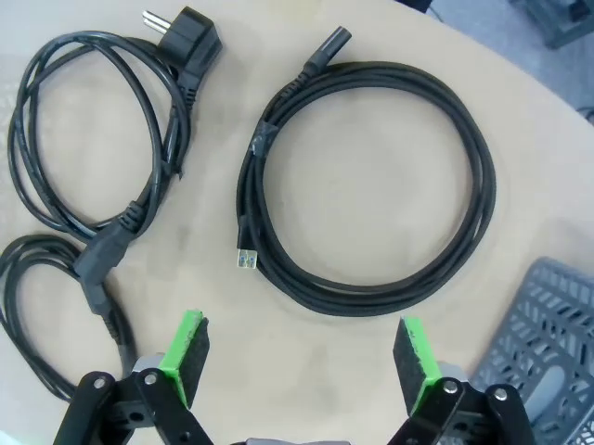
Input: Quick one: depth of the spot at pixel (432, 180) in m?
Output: 0.210 metres
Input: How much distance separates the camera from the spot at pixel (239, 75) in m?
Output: 0.193 metres
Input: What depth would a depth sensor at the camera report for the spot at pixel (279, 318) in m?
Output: 0.233 metres
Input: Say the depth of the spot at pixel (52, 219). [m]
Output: 0.212 metres
